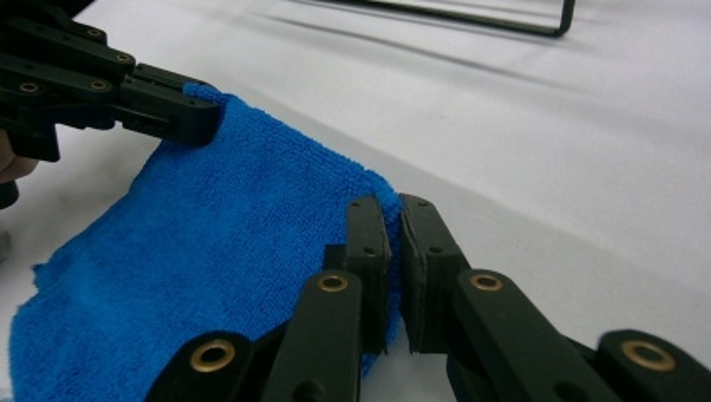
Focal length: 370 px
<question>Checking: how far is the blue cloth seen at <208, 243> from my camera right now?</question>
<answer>I'd say 6.2 inches.</answer>
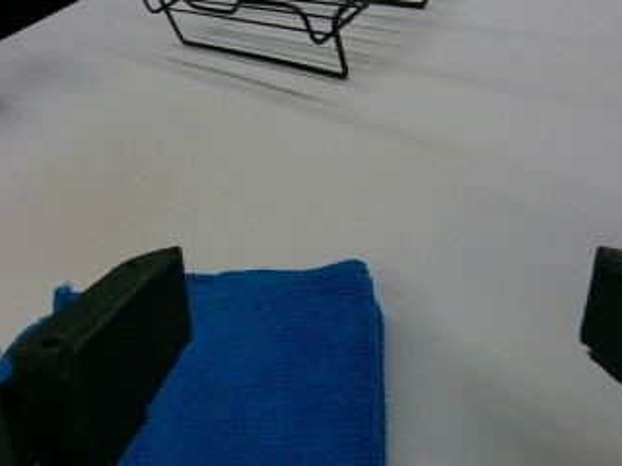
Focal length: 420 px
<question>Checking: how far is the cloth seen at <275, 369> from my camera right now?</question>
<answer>I'd say 6.2 inches.</answer>
